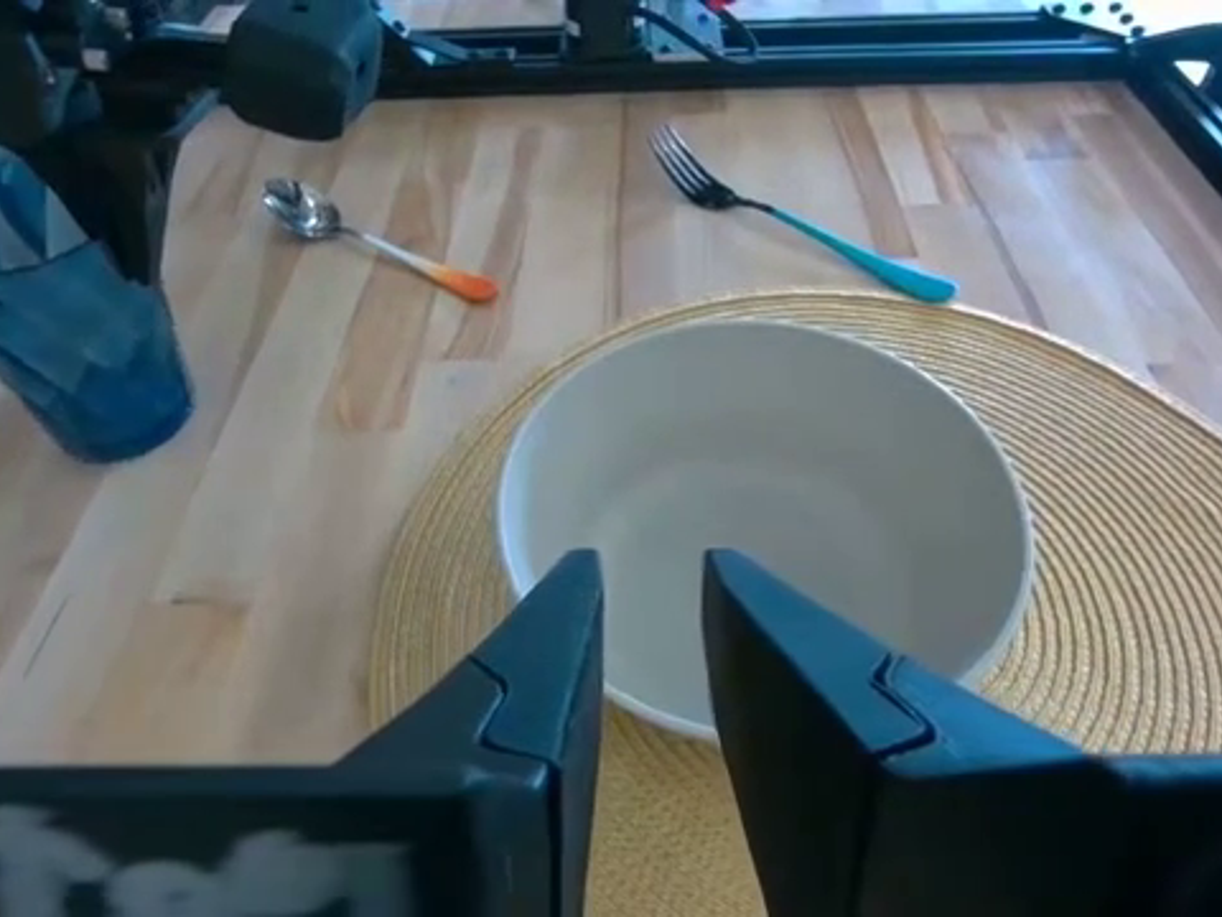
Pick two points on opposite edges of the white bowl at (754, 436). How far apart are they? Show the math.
Actual size ≈ 16.6 cm
Edges: (507, 570), (1008, 467)
Size in the image = √((1008 - 507)² + (570 - 467)²) = 511 px
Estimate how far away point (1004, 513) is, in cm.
26.4
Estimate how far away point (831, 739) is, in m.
0.068
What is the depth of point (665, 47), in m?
0.585
